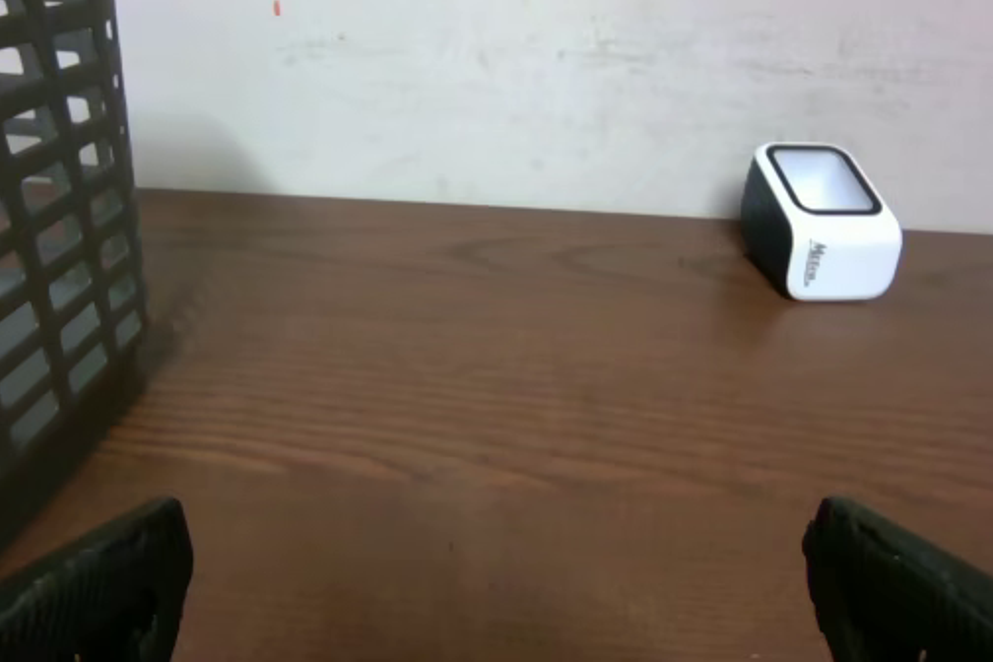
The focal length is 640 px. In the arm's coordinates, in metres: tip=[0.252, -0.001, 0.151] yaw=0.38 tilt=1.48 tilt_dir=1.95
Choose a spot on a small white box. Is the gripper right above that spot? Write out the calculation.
Small white box: pixel (818, 219)
Where the gripper would land: below the image
Error right in the image ≈ 0.241 m
Error up in the image ≈ 0.366 m
Image right, in the arm's axes = (cos(yaw), sin(yaw)) = (cos(0.38), sin(0.38)) = (0.929, 0.371)
Image up, in the arm's axes = (-sin(yaw), cos(yaw)) = (-0.371, 0.929)
Move = error right × image right + error up × image up = 0.241 × (0.929, 0.371) + 0.366 × (-0.371, 0.929) = (0.088, 0.429) m
New position = tip + move = (0.252, -0.001) + (0.088, 0.429) = (0.340, 0.428) m
Distance to move = √(0.088² + 0.429²) = 0.438 m
Lined up (within 0.02 m)? 0.438 ≥ 0.02, so no
